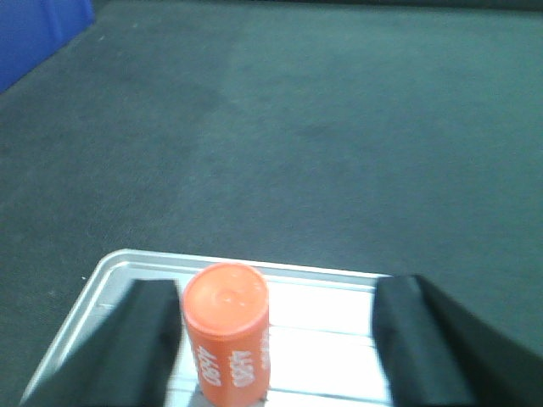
Prompt: Which of the spot at x=235, y=173 or the spot at x=254, y=285 is the shorter distance from the camera?
Response: the spot at x=254, y=285

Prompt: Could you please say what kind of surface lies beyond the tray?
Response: It is a plain, dark grey-green surface.

Prompt: Determine whether the tray located at x=339, y=315 or the spot at x=241, y=80 is closer to the camera.
Response: the tray located at x=339, y=315

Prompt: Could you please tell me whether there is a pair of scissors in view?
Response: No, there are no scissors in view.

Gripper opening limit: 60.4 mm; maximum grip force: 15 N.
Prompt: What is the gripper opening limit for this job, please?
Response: 60.4 mm

Prompt: Can you tell me whether the capacitor located at x=227, y=336 or the spot at x=30, y=48 is closer to the camera?
Response: the capacitor located at x=227, y=336

Prompt: If I'm looking through this camera, how far away is the spot at x=79, y=342?
Response: 279 millimeters

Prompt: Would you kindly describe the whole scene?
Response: An orange cylindrical object with white printed markings stands upright in a light, silvery tray, between two blurry dark gripper fingers at the bottom of the view. The tray rests on a dark grey-green surface. Part of something blue shows in the top left corner.

